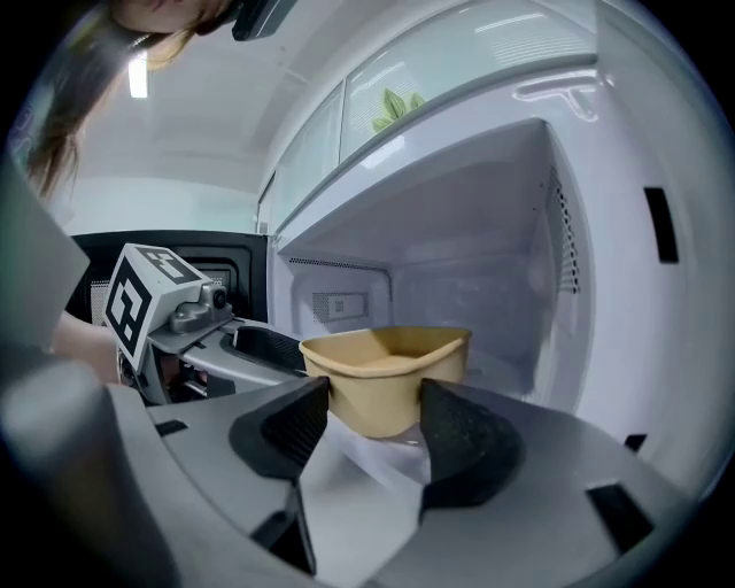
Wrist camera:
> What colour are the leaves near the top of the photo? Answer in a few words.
Light green.
> Does the microwave at pixel (482, 265) lie farther from the camera than the sticker at pixel (340, 304)? Write 1 for yes and 0 for no.
0
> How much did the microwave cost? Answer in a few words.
Can't tell from the photo.
> Report the depth value at the surface at (378, 337). (in cm)
about 17.6 cm
> how far is the sticker at pixel (340, 304) from the microwave at pixel (482, 265) in real life
(in cm)
about 27.2 cm
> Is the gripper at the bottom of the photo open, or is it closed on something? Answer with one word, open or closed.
closed
